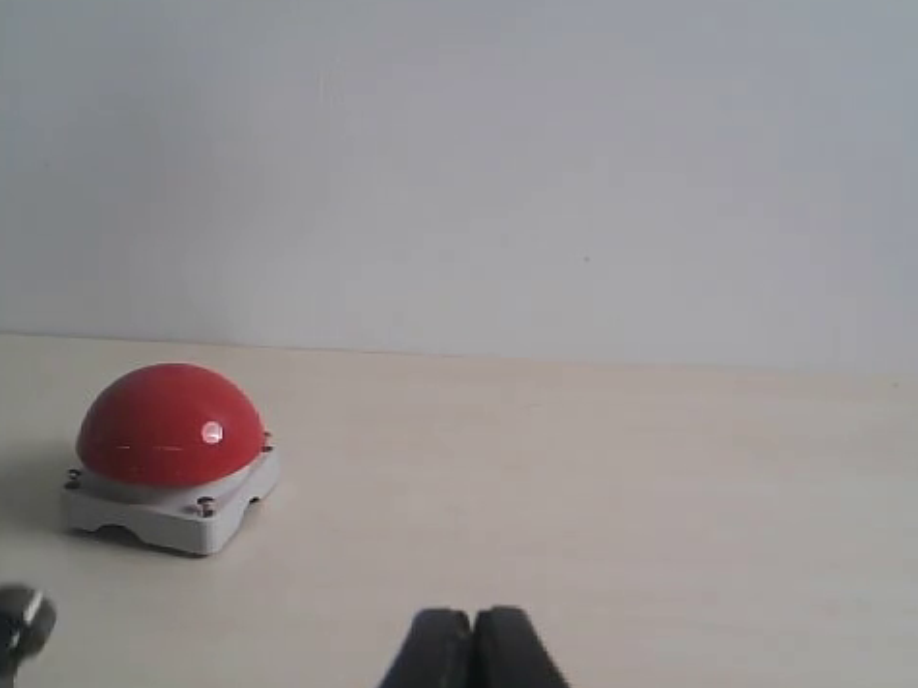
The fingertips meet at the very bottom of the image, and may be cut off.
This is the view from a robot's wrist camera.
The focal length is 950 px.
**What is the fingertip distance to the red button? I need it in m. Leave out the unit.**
0.367

